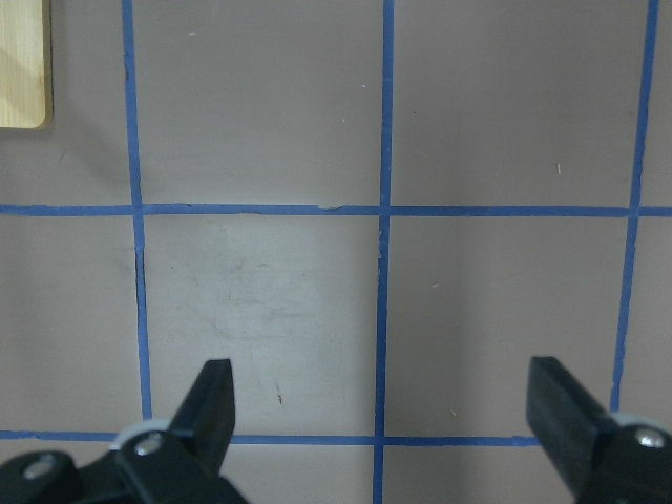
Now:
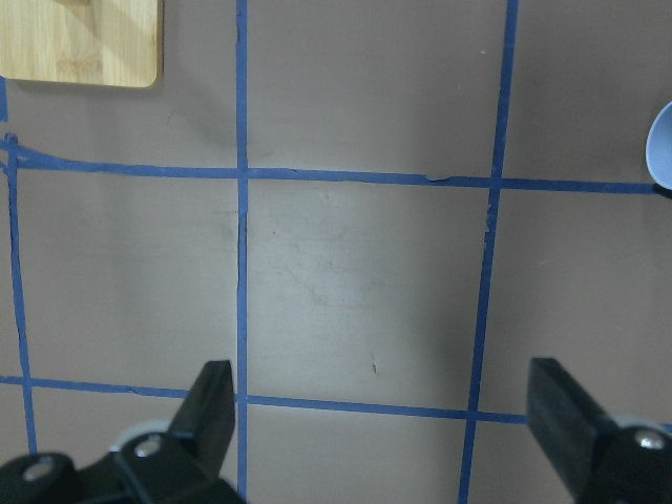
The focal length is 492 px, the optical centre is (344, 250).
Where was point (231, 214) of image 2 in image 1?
[128, 251]
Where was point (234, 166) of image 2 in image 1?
[128, 203]
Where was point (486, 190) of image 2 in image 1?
[377, 217]
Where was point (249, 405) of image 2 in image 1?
hidden
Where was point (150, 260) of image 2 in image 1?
[47, 300]
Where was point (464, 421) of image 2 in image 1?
[372, 447]
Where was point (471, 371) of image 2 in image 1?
[376, 396]
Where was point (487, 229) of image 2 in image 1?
[380, 255]
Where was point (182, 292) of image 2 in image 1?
[81, 331]
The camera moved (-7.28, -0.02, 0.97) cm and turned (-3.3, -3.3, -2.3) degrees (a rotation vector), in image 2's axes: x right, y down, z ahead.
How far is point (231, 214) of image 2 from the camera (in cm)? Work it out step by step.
In image 1: (128, 251)
Lens distortion: small
Corrected for the turn = (128, 251) rotated by (3.3, 3.3, 2.3) degrees = (161, 215)
Parallax in x = 161 - 231 = -70 px
Pixels from centre = 161 - 344 = -183 px
Depth = (focal length * move right - pixels from centre * move ahead) / parallax = (492 * (-7.28) - (-183) * 0.97) / (-70) = (-3581.76 - (-177.51)) / (-70) = -3404.25 / (-70) = 48.6 cm
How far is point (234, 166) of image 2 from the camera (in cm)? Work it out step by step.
In image 1: (128, 203)
Lens distortion: small
Corrected for the turn = (128, 203) rotated by (3.3, 3.3, 2.3) degrees = (162, 168)
Parallax in x = 162 - 234 = -72 px
Pixels from centre = 162 - 344 = -182 px
Depth = (focal length * move right - pixels from centre * move ahead) / parallax = (492 * (-7.28) - (-182) * 0.97) / (-72) = (-3581.76 - (-176.54)) / (-72) = -3405.22 / (-72) = 47.3 cm
